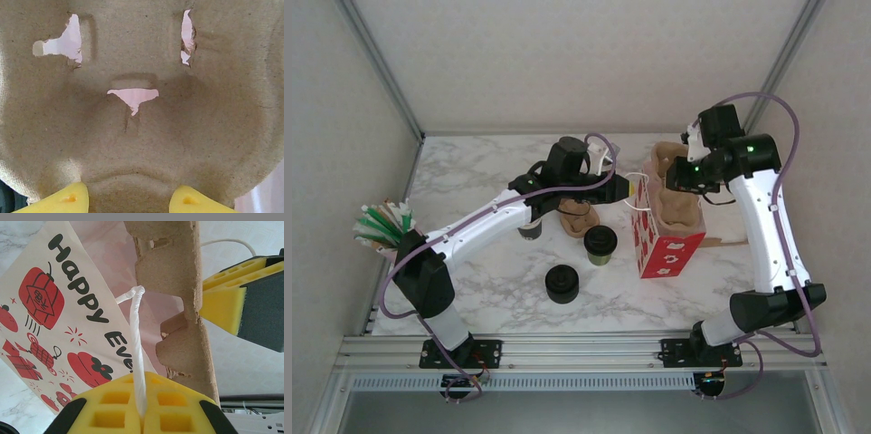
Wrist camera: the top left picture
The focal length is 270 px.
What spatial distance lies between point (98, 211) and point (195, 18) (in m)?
0.074

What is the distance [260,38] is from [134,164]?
0.054 metres

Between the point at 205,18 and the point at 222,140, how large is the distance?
4.1 centimetres

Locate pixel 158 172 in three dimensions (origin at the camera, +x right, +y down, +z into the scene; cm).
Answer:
(0.5, 2.1, 8.9)

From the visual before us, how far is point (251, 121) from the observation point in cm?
8.5

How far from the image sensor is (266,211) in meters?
0.285

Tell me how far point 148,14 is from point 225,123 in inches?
1.98

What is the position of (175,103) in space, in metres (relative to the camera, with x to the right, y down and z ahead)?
(0.013, -0.001, 0.111)

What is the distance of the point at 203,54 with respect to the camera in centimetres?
10.0

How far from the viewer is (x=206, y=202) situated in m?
0.080

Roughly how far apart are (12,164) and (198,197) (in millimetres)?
59

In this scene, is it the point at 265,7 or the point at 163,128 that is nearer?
the point at 265,7

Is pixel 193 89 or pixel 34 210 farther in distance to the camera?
pixel 193 89

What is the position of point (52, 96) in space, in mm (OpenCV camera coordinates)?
(-34, -4, 101)

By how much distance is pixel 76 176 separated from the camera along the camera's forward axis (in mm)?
92

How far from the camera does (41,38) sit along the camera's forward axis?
0.300 ft

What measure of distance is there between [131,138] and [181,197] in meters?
0.026

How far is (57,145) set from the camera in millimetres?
95

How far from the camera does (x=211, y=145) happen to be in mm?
94

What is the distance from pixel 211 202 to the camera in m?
0.080

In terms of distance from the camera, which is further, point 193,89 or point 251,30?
point 193,89
